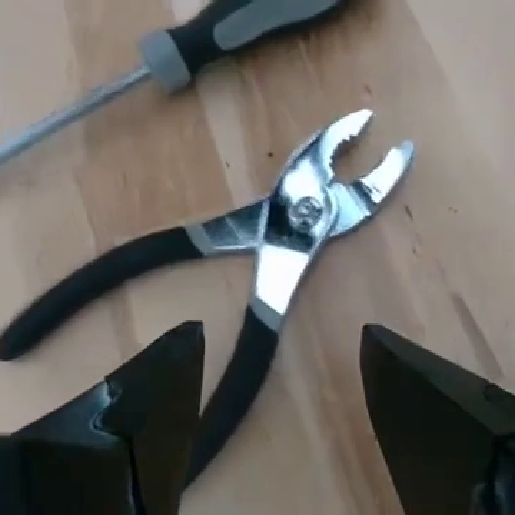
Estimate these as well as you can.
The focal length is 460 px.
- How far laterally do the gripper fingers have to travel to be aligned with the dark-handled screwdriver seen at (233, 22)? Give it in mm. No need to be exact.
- left by 13 mm
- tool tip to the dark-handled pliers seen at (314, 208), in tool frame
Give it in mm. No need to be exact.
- right by 13 mm, up by 18 mm, forward by 52 mm
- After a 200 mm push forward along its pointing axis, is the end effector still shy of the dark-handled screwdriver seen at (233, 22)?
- no
